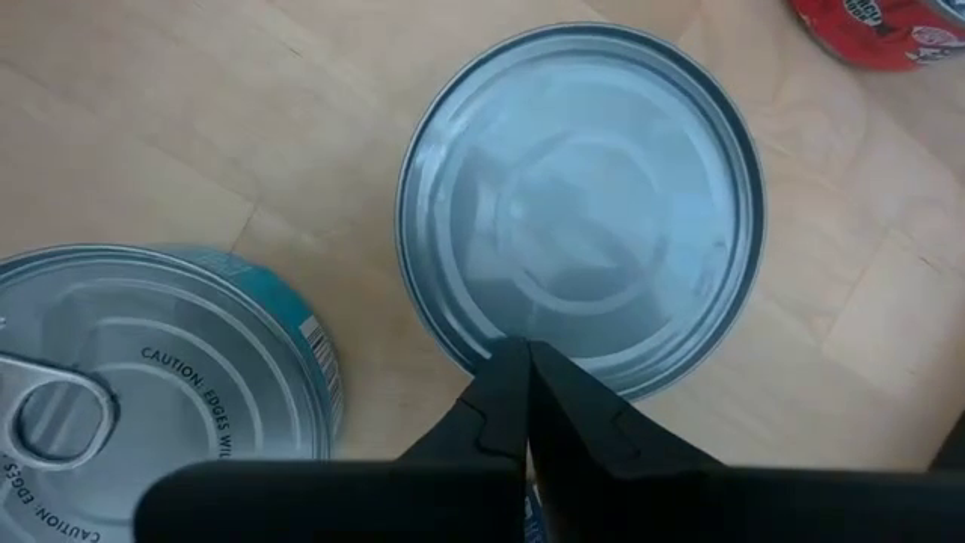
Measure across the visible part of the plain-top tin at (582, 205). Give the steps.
True span ≈ 9.8 cm
Endpoints: (400, 171), (761, 240)
Span in the image = √((761 − 400)² + (240 − 171)²) = 368 px
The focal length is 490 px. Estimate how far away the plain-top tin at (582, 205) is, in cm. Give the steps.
Distance = focal length × true span ÷ span in the image = 490 × 9.8 ÷ 368 = 13.0 cm
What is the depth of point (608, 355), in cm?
13.0
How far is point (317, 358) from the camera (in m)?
0.117
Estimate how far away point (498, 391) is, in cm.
7.7
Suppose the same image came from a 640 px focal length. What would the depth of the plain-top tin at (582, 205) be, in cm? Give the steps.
Distance = focal length × true span ÷ span in the image = 640 × 9.8 ÷ 368 = 17.0 cm
